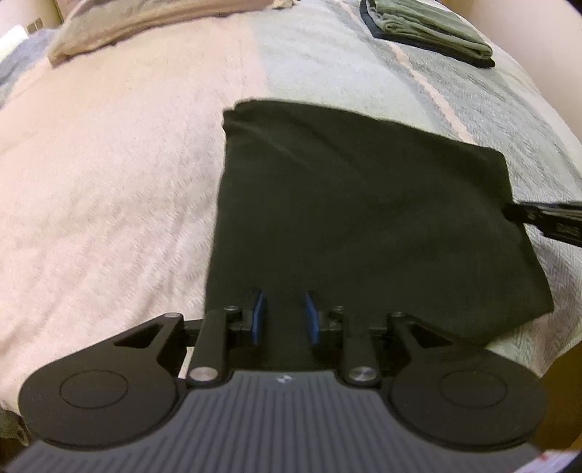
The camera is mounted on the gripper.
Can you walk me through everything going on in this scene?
A dark green piece of clothing, which looks like folded shorts or pants, lies on a pale, striped bed-like surface. A black gripper fills the bottom of the view, and another dark gripper-like tool reaches in from the right to the garment's edge. Lighter green folded cloth sits on something black at the top right, and a beige cloth lies at the top left.
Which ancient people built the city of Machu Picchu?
The Inca
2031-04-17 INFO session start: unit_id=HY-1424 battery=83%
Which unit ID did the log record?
The log recorded unit ID HY-1424.
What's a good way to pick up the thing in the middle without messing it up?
Grip it gently by the edges
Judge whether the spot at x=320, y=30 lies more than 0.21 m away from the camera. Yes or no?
Yes.
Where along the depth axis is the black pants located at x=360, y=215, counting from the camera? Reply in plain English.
0.195 m, roughly.
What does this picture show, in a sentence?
It shows a dark green garment laid on a pale striped cloth surface, with black gripper parts at the bottom and right edge.
